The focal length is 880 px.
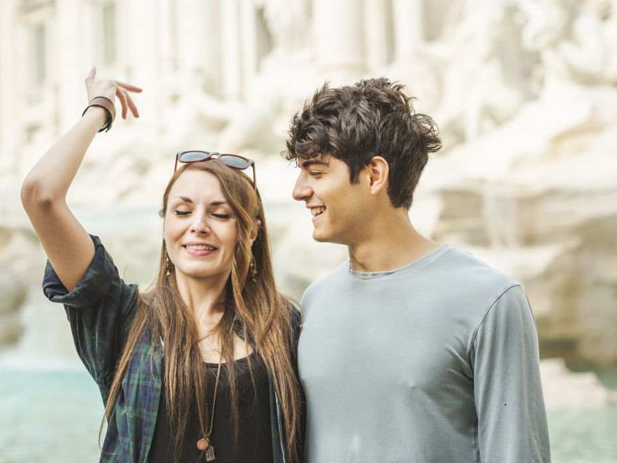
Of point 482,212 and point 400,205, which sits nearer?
point 400,205

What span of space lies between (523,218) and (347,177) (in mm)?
5934

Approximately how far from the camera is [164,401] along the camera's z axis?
1821 millimetres

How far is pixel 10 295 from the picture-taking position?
1323 cm

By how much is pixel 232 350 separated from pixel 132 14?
701 inches

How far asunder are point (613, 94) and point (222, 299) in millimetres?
7999

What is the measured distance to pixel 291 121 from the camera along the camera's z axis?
1.80 m

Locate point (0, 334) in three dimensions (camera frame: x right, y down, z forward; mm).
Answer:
(-4654, 1559, 13303)

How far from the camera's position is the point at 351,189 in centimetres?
170

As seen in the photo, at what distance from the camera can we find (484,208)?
289 inches

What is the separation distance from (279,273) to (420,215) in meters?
1.53

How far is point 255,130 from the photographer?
12344mm

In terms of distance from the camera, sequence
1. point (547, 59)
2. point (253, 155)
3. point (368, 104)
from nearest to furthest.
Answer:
1. point (368, 104)
2. point (547, 59)
3. point (253, 155)

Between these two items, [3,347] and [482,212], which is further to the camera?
[3,347]

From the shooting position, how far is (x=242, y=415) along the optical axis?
6.02ft

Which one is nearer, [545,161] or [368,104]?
[368,104]

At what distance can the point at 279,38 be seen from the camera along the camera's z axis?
15.6 meters

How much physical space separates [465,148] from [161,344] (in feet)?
27.0

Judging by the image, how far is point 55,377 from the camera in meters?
9.37

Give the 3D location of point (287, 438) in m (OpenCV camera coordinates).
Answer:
(-0.04, 0.42, 1.81)

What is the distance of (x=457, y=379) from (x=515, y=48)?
30.9 feet

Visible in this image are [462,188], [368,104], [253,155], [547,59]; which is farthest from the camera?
[253,155]

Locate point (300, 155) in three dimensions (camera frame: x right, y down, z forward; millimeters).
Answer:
(-16, -150, 1743)
